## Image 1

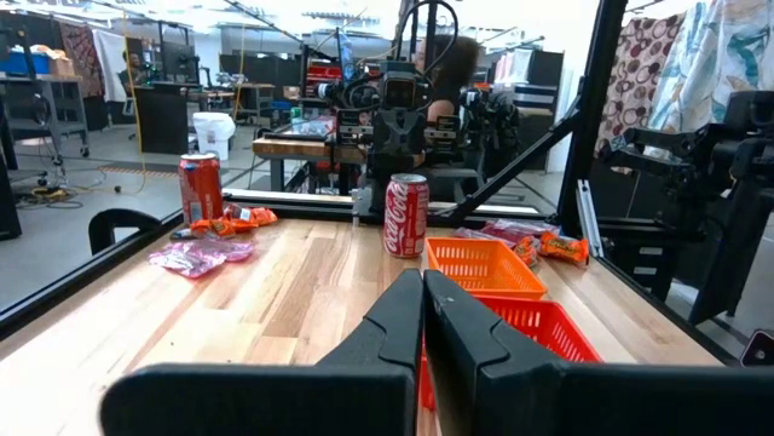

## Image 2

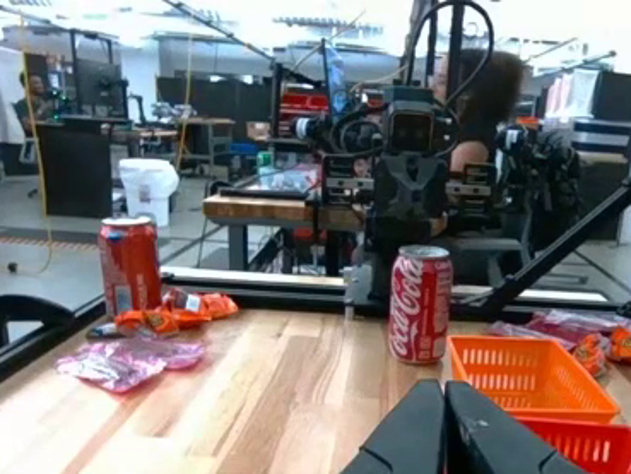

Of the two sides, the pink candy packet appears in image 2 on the left.
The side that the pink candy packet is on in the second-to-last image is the left.
